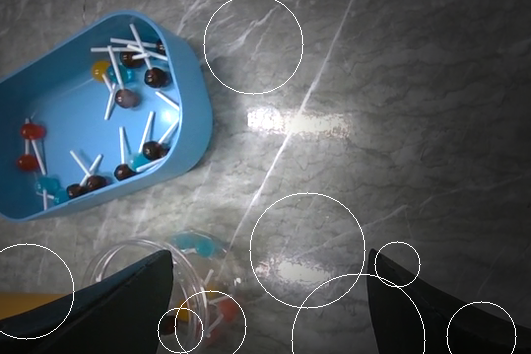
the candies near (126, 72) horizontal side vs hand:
Left.
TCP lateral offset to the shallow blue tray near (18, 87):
19.1 centimeters to the left.
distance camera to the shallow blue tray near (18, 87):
28.4 centimeters.
